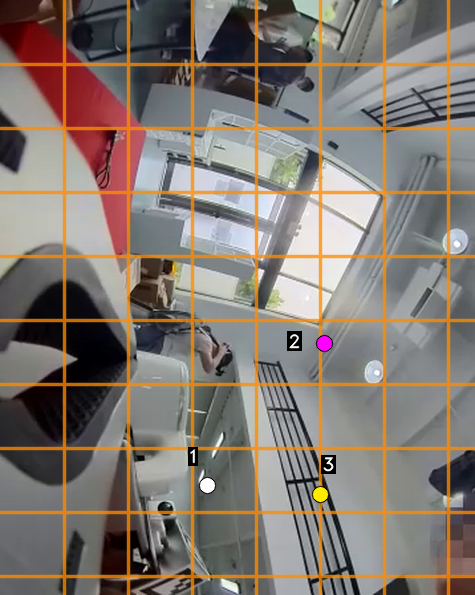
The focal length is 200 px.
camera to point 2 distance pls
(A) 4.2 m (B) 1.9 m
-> (A) 4.2 m
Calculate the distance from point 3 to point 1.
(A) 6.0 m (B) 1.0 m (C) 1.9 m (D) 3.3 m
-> (D) 3.3 m
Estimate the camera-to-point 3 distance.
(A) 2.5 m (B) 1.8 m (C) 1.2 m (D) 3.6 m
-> (B) 1.8 m
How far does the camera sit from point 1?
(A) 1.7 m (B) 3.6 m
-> (B) 3.6 m
